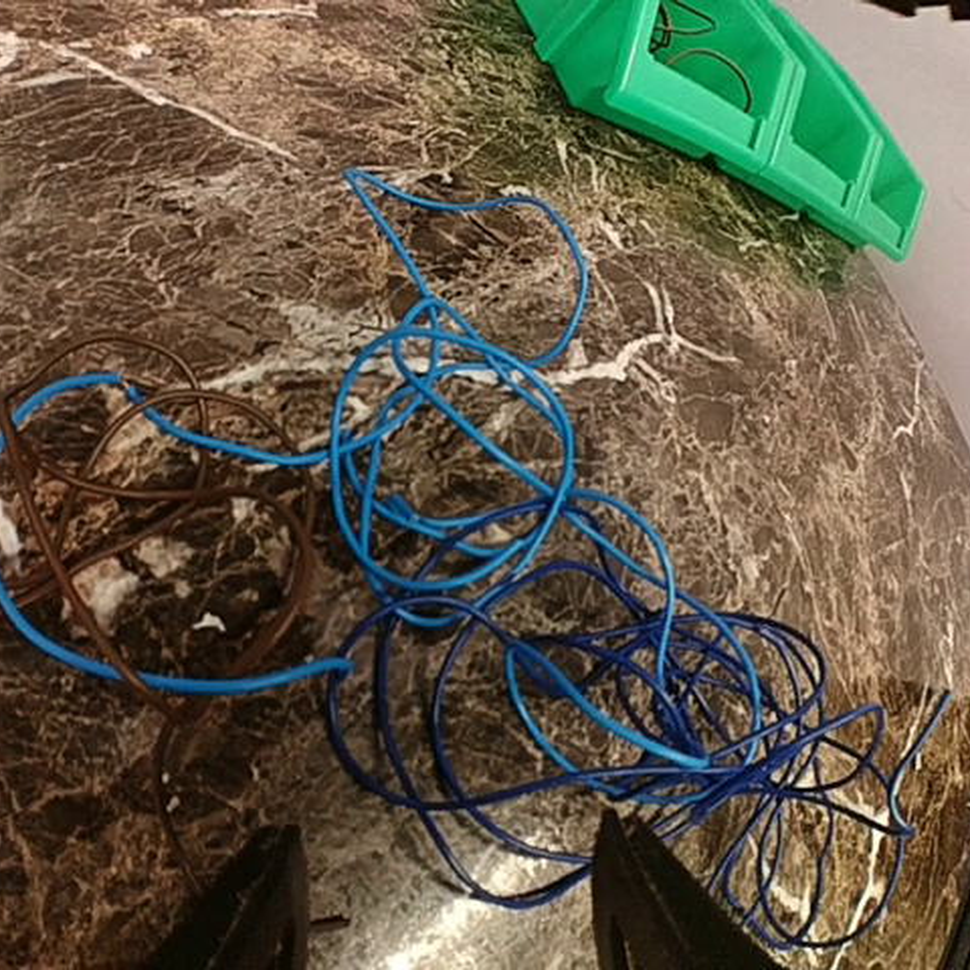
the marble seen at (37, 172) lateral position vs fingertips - Left by 10cm.
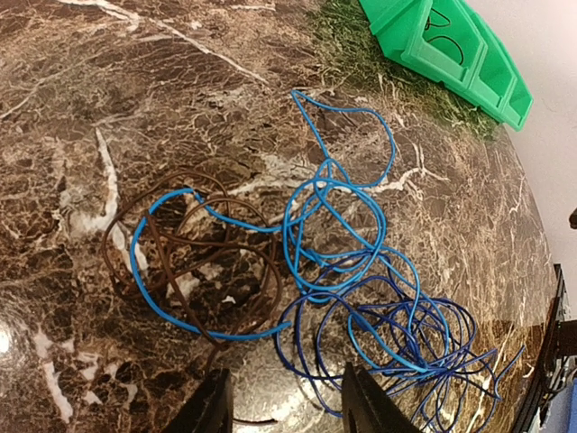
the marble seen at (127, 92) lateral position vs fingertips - Left by 8cm.
